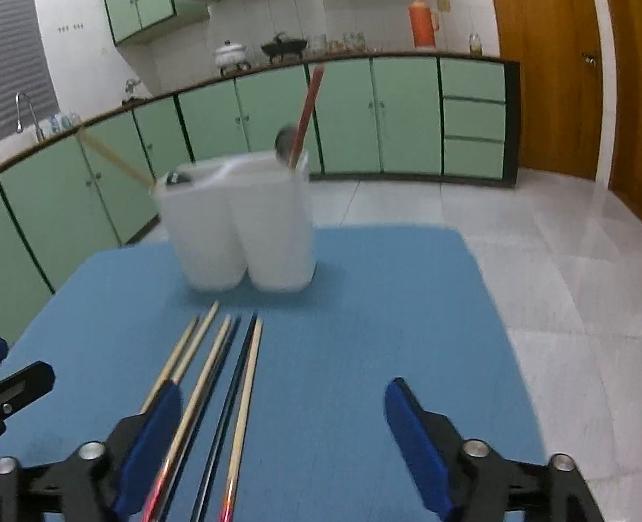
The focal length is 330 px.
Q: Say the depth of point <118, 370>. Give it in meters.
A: ~0.26 meters
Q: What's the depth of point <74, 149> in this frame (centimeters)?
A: ~122 centimeters
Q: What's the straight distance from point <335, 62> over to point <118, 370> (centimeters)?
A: ~186 centimeters
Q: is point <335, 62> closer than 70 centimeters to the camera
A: nope
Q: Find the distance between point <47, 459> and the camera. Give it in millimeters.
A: ~166 millimeters
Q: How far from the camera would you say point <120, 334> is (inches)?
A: ~12 inches
